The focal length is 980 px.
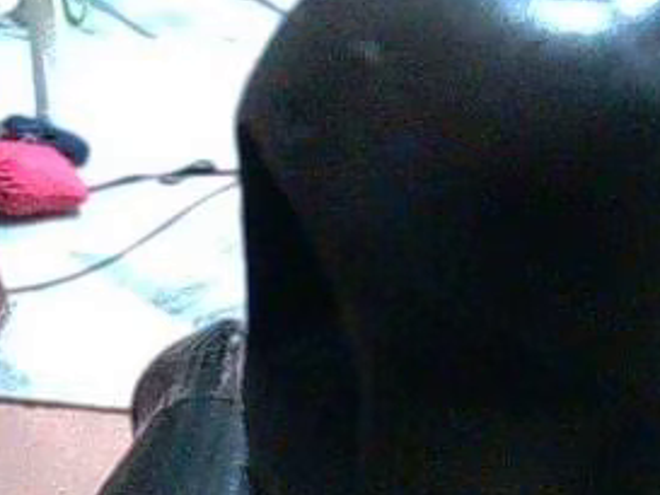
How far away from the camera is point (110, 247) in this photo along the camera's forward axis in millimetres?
1449

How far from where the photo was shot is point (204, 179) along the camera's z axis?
1.607m

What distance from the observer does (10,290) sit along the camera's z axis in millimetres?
1353

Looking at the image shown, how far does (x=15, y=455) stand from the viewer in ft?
3.663
